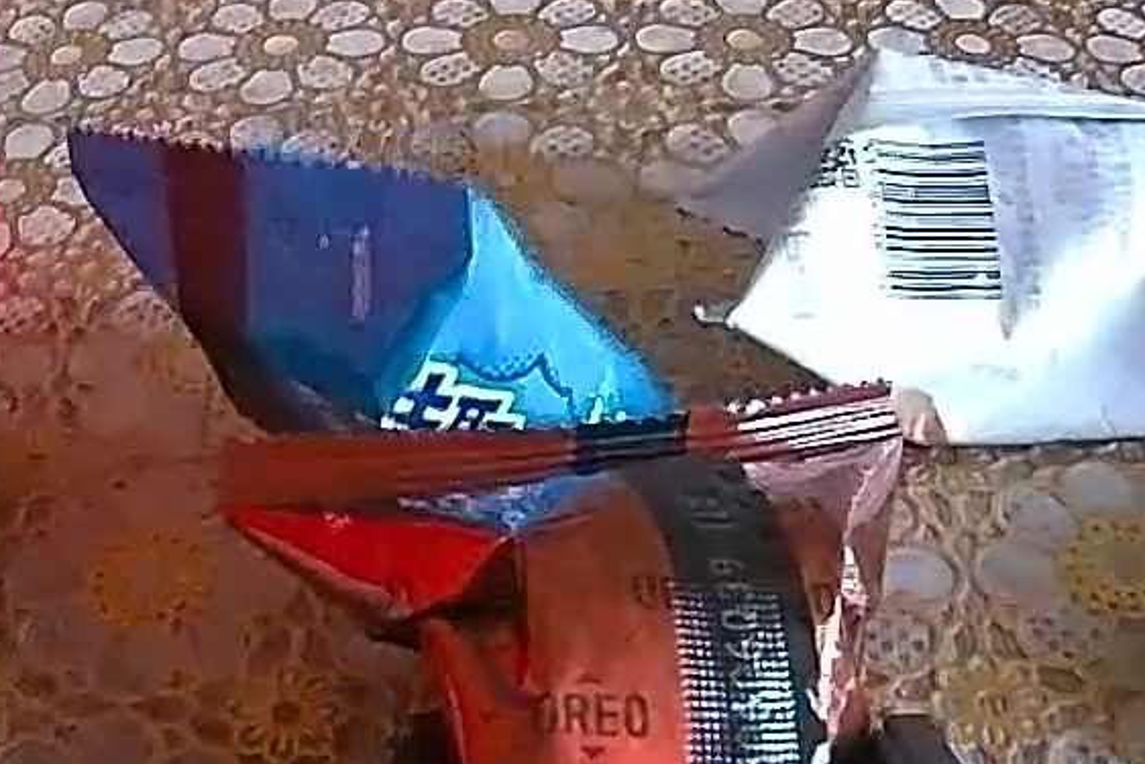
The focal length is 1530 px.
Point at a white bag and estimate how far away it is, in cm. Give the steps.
Position in the image: (1060, 253)
Edge pixels: (1059, 443), (1132, 102)
Apparent size = √((1132 - 1059)² + (443 - 102)²) = 349 px
True size ≈ 5.5 cm
Distance from the camera = focal length × true size / apparent size = 1530 × 5.5 / 349 = 24.1 cm
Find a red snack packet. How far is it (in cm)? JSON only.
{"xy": [673, 762], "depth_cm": 13.2}
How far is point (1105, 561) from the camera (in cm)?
22.5
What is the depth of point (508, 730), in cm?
13.5
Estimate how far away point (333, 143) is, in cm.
28.8
